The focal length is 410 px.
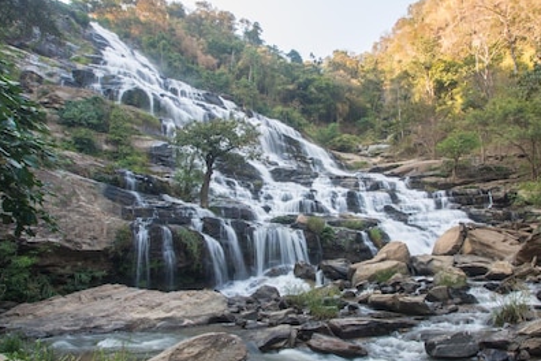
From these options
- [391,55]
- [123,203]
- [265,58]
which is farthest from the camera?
[391,55]

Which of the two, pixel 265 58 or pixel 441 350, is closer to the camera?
pixel 441 350

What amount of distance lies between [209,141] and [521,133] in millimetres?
14732

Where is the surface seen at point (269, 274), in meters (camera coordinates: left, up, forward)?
(-0.01, -2.85, 12.49)

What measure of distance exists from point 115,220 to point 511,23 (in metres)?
35.2

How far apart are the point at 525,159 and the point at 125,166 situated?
21.1 m

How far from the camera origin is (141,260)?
1067 cm

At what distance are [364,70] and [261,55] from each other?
16.2 m

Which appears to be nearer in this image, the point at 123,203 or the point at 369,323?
the point at 369,323

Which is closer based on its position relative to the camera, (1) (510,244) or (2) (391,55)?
(1) (510,244)

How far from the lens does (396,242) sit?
1264 centimetres

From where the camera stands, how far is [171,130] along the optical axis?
2410 centimetres

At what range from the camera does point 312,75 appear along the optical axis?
46.8 meters

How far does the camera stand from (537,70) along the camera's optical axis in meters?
13.6

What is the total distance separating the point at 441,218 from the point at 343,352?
13.7 metres

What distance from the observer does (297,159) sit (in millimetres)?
29087

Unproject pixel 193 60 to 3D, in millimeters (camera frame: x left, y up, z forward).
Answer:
(7762, 12225, 42905)

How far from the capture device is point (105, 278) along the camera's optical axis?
1020 centimetres

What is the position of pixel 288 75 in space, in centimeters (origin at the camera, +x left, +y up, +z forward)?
(-224, 1197, 4716)

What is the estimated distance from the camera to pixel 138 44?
40.7 metres

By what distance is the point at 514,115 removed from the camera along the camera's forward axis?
1959cm

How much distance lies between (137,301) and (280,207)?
10791 millimetres

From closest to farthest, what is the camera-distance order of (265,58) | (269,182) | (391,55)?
(269,182) → (265,58) → (391,55)
